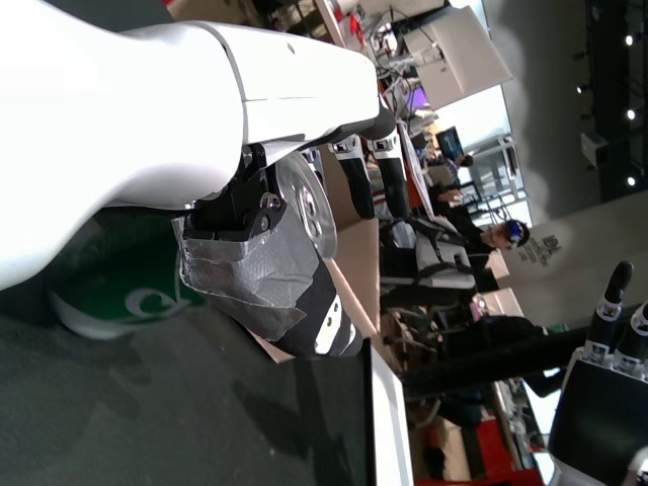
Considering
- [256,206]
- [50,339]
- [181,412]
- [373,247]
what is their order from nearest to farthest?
[256,206]
[50,339]
[181,412]
[373,247]

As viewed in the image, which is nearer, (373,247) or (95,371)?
(95,371)

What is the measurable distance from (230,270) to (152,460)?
0.15 metres

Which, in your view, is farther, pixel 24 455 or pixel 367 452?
pixel 367 452

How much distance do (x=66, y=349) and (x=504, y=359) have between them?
2.009 ft

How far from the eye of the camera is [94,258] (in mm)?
186

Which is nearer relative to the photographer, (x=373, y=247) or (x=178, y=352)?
(x=178, y=352)

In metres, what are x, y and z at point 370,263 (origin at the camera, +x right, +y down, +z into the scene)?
(0.037, 0.020, 0.409)

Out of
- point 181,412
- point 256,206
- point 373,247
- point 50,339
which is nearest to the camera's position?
point 256,206

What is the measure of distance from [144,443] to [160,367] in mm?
42

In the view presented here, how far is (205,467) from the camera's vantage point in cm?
24.6

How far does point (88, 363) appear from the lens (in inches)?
7.81

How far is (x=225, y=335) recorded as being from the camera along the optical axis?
0.994ft

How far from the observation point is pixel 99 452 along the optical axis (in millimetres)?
190

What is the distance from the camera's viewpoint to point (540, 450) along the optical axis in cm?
287.5

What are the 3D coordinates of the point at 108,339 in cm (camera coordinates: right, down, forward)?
(-12.0, 5.1, 21.3)

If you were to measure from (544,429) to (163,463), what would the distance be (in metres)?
3.37

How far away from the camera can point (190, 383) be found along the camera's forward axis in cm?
25.6

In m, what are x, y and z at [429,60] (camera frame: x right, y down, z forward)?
(0.413, -0.785, 1.706)

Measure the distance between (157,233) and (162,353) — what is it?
97 mm

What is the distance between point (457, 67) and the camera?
165.2 centimetres

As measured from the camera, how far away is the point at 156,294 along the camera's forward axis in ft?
0.60

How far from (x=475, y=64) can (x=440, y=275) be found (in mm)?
904
